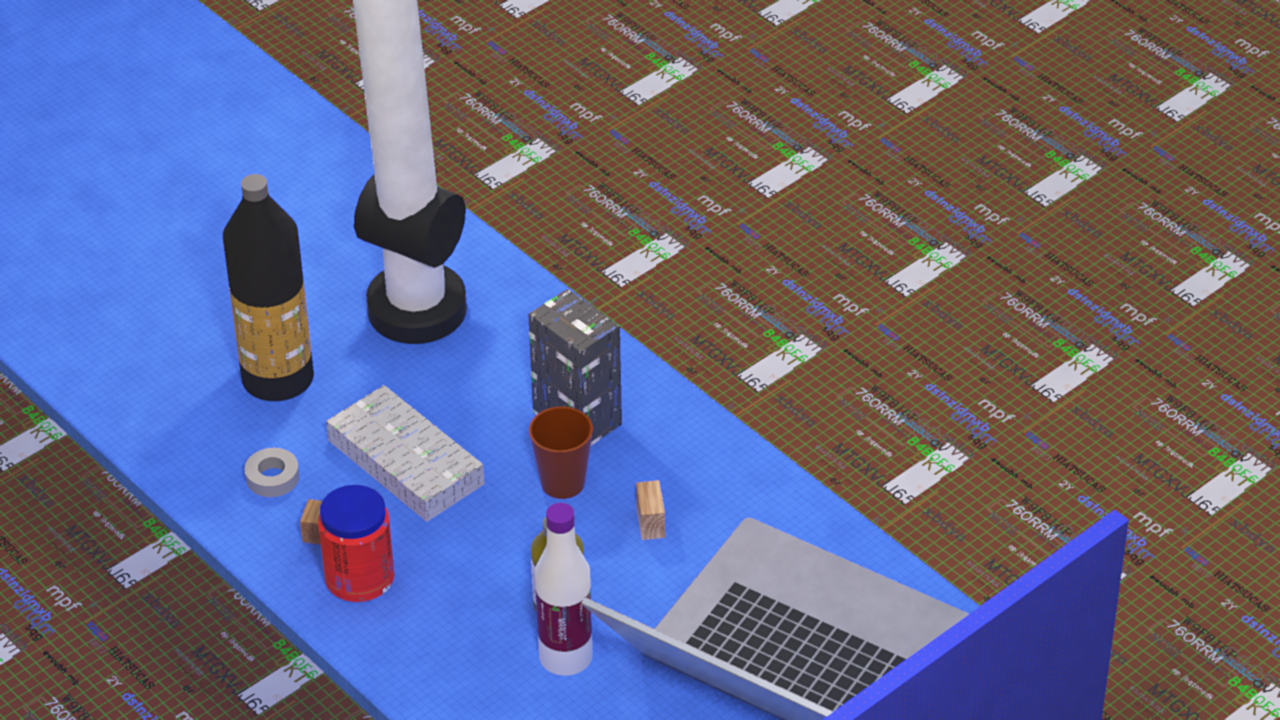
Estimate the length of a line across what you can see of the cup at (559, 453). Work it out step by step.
True size: about 6.4 cm
Edge pixels: (533, 453), (589, 453)
Apparent size = 589 - 533 = 56 px
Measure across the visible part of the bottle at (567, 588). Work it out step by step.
True size: about 5.8 cm
Edge pixels: (536, 589), (590, 588)
Apparent size = sqrt((590 - 536)^2 + (589 - 588)^2) = 54 px
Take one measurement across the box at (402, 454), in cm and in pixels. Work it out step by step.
True size: about 9.6 cm
Edge pixels: (380, 482), (430, 422)
Apparent size = sqrt((430 - 380)^2 + (482 - 422)^2) = 78 px
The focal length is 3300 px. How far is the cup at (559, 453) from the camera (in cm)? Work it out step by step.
Depth = focal length * true size / apparent size = 3300 * 6.4 / 56 = 377.1 cm
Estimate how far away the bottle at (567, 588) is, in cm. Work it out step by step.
Depth = focal length * true size / apparent size = 3300 * 5.8 / 54 = 354.4 cm
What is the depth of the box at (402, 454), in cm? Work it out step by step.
Depth = focal length * true size / apparent size = 3300 * 9.6 / 78 = 406.2 cm
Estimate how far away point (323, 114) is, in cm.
435.3
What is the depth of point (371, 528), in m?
3.659
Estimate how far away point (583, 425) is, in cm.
382.6
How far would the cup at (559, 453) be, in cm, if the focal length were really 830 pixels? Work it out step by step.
Depth = focal length * true size / apparent size = 830 * 6.4 / 56 = 94.9 cm
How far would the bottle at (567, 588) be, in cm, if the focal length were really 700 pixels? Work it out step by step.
Depth = focal length * true size / apparent size = 700 * 5.8 / 54 = 75.2 cm
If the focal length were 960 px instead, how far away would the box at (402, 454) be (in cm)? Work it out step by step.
Depth = focal length * true size / apparent size = 960 * 9.6 / 78 = 118.2 cm
